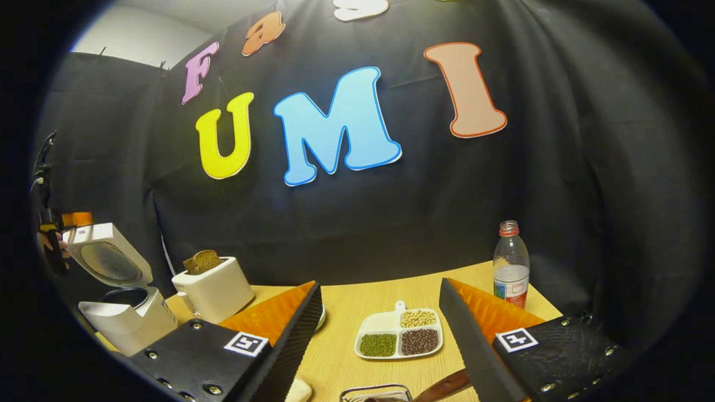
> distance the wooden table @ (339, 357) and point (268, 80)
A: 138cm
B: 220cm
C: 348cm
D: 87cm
D: 87cm
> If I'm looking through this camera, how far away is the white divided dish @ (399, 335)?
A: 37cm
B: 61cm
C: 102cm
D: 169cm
A: 37cm
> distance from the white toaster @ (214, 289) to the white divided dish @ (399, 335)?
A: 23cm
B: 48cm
B: 48cm
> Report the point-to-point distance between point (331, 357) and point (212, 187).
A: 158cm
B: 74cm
B: 74cm
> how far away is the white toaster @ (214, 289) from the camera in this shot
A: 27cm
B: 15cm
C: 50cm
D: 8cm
C: 50cm
